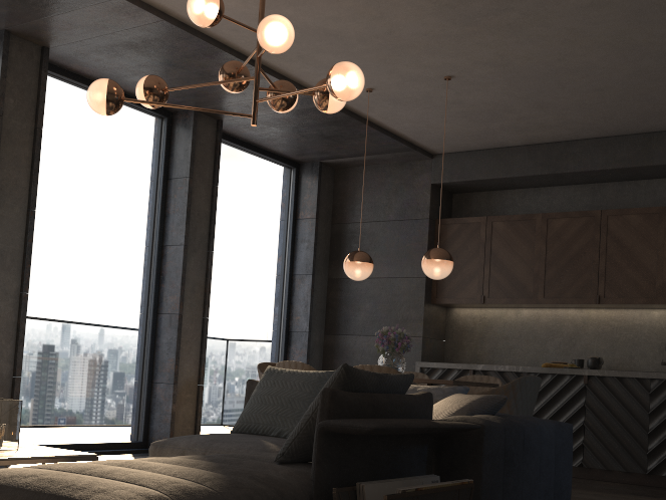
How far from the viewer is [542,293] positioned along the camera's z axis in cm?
830

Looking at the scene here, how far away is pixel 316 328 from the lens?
368 inches

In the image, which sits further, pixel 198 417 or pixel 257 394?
pixel 198 417

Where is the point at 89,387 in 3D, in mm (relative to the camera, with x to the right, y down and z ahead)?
(-1979, 1114, 7152)

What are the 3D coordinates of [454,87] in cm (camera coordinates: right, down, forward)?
(95, -126, 705)

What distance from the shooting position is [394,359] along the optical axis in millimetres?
6597

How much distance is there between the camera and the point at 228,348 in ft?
28.1

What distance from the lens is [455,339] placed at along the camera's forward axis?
9107 millimetres

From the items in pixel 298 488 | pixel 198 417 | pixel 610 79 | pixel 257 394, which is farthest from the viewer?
pixel 198 417

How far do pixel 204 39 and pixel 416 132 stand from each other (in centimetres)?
265

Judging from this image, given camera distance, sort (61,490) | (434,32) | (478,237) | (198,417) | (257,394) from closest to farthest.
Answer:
(61,490), (257,394), (434,32), (198,417), (478,237)

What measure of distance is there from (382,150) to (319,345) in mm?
2164

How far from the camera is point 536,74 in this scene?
6.65 m

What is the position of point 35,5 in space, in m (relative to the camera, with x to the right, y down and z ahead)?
(-1.92, -1.57, 5.88)

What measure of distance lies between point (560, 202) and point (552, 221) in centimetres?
43

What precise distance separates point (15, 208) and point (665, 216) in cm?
536

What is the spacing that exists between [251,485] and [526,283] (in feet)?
19.3

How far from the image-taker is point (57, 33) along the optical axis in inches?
250

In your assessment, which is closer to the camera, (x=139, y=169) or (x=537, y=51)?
(x=537, y=51)

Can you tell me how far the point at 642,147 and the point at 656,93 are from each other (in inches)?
41.2

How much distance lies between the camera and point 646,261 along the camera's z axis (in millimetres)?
7813

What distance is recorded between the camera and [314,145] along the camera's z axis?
8.81 meters

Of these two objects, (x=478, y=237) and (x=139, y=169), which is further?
(x=478, y=237)
